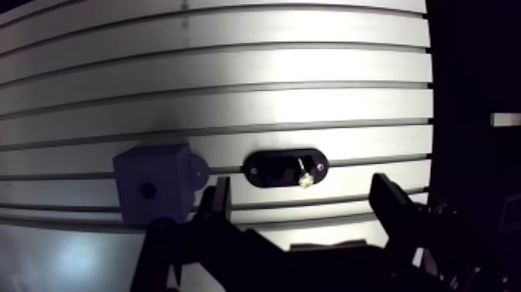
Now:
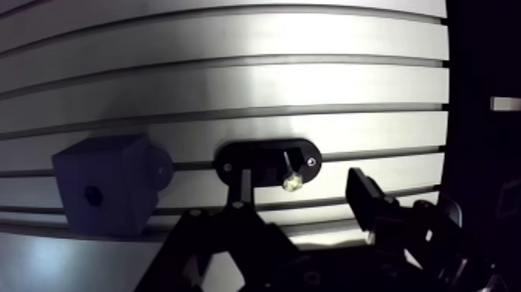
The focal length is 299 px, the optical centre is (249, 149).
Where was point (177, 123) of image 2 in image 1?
[214, 135]
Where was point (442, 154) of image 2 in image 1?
[429, 160]
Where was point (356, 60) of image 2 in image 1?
[355, 85]
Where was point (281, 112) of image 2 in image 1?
[297, 127]
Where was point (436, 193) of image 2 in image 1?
[426, 194]
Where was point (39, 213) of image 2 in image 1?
[84, 212]
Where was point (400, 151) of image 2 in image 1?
[393, 158]
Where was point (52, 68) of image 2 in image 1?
[105, 87]
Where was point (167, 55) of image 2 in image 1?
[206, 81]
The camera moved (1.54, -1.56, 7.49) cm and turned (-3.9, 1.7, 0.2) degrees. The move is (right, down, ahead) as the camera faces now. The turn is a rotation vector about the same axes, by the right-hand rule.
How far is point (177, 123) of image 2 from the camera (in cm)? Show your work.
In image 1: (214, 135)
Lens distortion: small
Corrected for the turn = (214, 135) rotated by (3.9, -1.7, -0.2) degrees = (205, 115)
Parallax in x = 205 − 177 = 28 px
Pixels from centre = 205 − 249 = -44 px
Depth = (focal length × move right − pixels from centre × move ahead) ÷ parallax = (299 × 1.54 − (-44) × 7.49) ÷ 28 = (460.46 − (-329.56)) ÷ 28 = 790.02 ÷ 28 = 28.2 cm
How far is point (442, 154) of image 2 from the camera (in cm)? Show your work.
In image 1: (429, 160)
Lens distortion: too large to triangulate
Depth ≈ 30.0 cm
